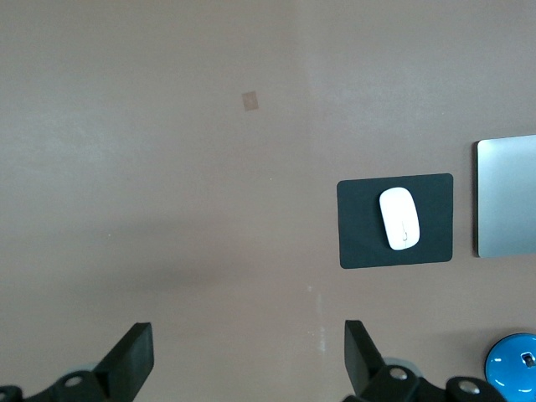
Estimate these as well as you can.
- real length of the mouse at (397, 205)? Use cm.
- approximately 10.7 cm
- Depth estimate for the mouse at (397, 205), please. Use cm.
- approximately 55.9 cm
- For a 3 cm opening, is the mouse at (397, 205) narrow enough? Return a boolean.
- false
